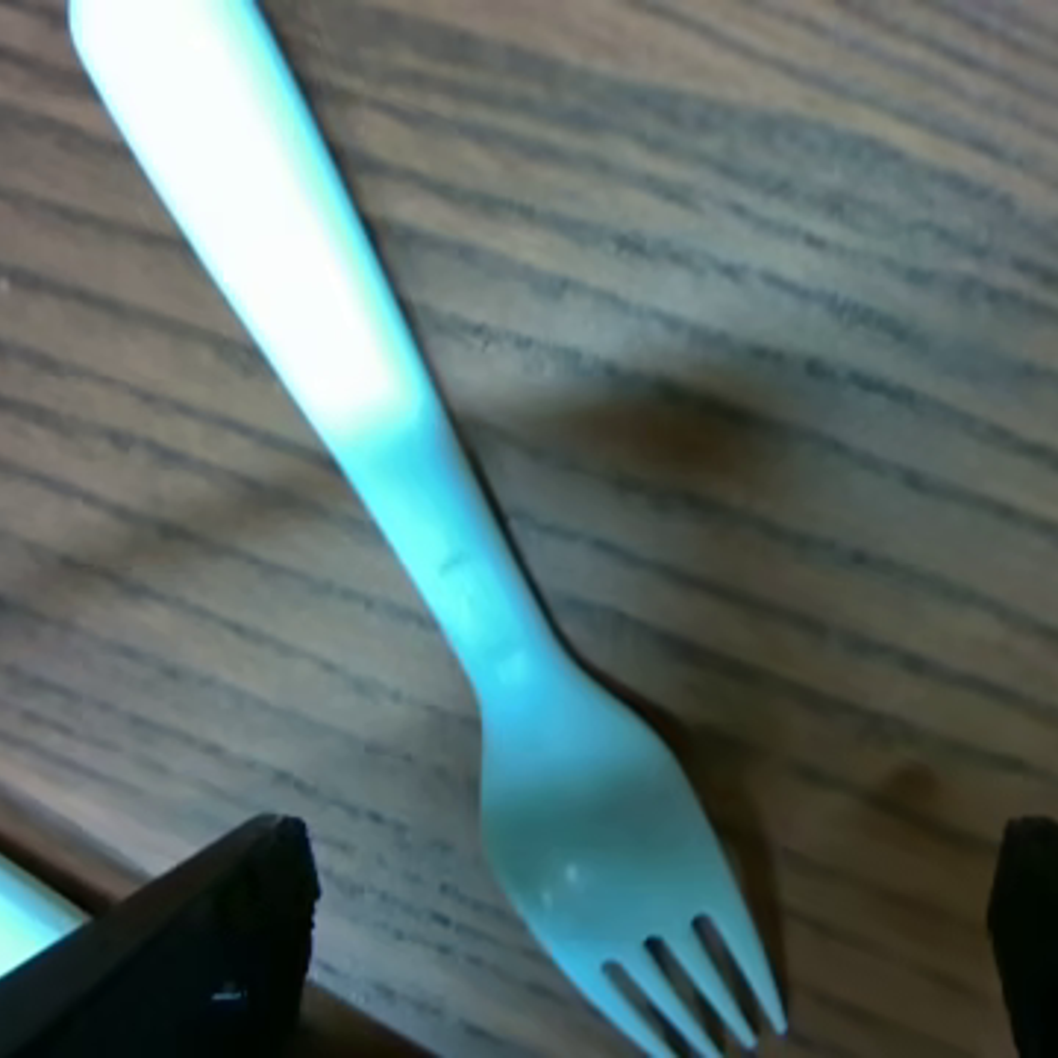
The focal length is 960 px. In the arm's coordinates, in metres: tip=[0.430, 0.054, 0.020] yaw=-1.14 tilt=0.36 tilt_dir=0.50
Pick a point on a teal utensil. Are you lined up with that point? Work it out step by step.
Teal utensil: pixel (609, 868)
Spot straight below the gripper: (640, 809)
Error right in the image ≈ -0.003 m
Error up in the image ≈ -0.006 m
Image right, in the arm's axes = (cos(yaw), sin(yaw)) = (cos(-1.14), sin(-1.14)) = (0.418, -0.909)
Image up, in the arm's axes = (-sin(yaw), cos(yaw)) = (0.909, 0.418)
Move = error right × image right + error up × image up = -0.003 × (0.418, -0.909) + (-0.006) × (0.909, 0.418) = (-0.007, 0.000) m
New position = tip + move = (0.430, 0.054) + (-0.007, 0.000) = (0.423, 0.054) m
Distance to move = √((-0.007)² + 0.000²) = 0.007 m
Lined up (within 0.02 m)? 0.007 < 0.02, so yes
